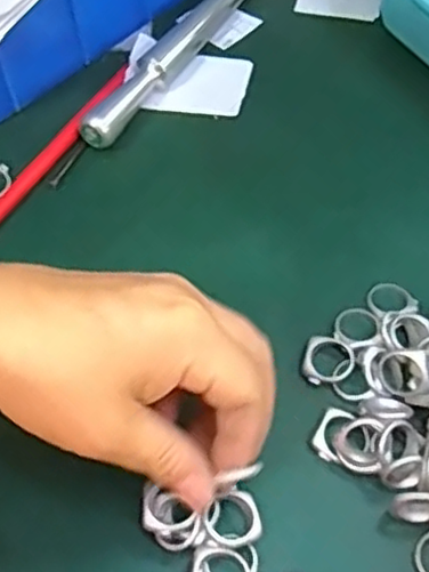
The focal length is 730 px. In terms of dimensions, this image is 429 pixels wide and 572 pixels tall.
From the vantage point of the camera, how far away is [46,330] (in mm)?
242

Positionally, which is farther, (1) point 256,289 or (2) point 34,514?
(1) point 256,289

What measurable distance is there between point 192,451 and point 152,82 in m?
0.236

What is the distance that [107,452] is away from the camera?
0.257 metres

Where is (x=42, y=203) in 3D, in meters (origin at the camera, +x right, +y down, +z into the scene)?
(-0.093, -0.045, 0.394)

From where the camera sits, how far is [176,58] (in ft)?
1.431

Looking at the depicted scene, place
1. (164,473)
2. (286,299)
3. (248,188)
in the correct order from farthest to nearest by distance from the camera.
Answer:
(248,188) → (286,299) → (164,473)

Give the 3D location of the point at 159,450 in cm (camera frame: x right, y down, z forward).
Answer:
(-1.9, 5.7, 26.7)

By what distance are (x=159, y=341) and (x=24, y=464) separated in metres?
0.108

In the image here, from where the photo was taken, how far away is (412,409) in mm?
318

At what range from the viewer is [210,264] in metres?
0.373

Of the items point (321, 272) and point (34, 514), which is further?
point (321, 272)

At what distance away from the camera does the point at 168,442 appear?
268mm

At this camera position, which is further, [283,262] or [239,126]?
[239,126]

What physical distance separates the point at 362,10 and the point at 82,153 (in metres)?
0.213

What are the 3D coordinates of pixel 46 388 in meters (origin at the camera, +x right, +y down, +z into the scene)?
(-0.054, 0.033, 0.242)

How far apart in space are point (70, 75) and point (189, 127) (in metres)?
0.089

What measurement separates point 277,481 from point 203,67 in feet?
0.843

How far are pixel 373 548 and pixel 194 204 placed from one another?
7.40 inches

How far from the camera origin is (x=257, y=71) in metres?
0.445

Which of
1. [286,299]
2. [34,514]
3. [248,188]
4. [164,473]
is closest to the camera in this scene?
[164,473]

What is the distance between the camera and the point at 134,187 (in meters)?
0.402

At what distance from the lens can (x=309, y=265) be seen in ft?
1.215
